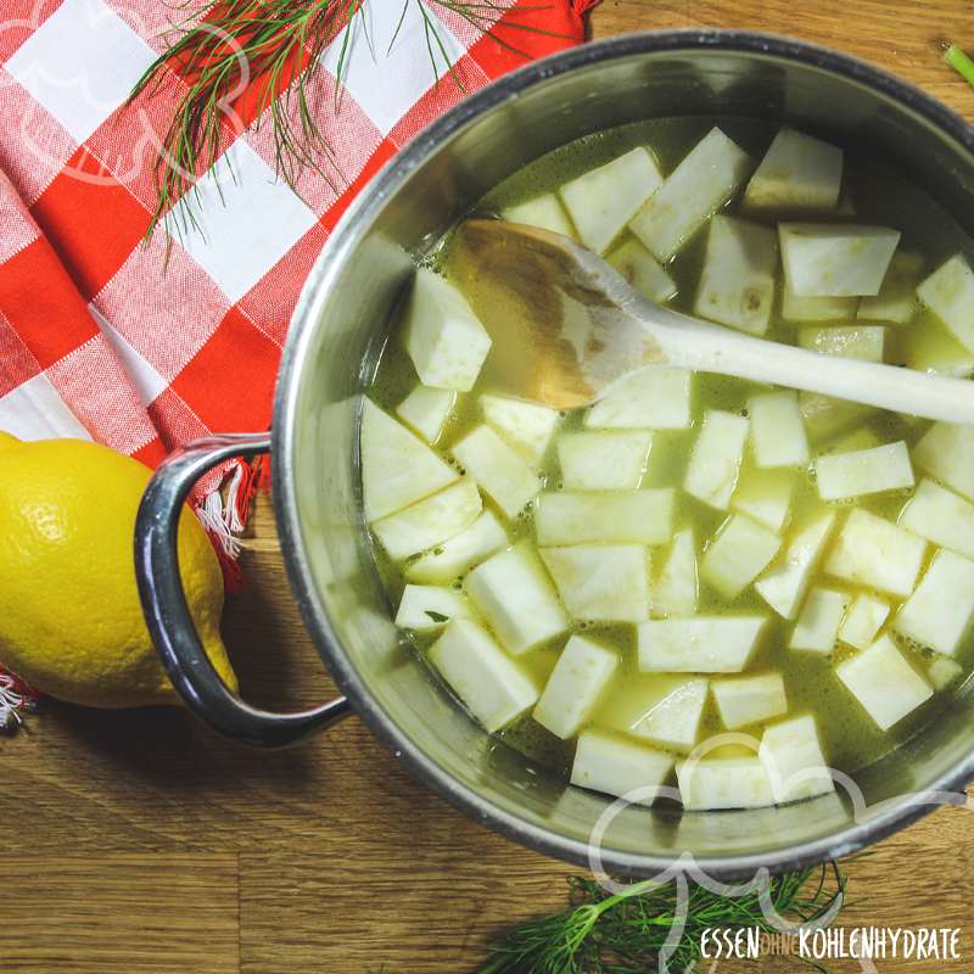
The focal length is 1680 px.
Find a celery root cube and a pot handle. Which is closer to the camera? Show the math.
Celery root cube: pixel (604, 516), depth ≈ 48.7 cm
Pot handle: pixel (177, 611), depth ≈ 42.4 cm
Depths: 42.4 < 48.7
Closer to the camera: pot handle
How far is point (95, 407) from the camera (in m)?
0.508
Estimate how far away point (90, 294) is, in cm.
51.7
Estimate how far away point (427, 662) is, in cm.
49.9
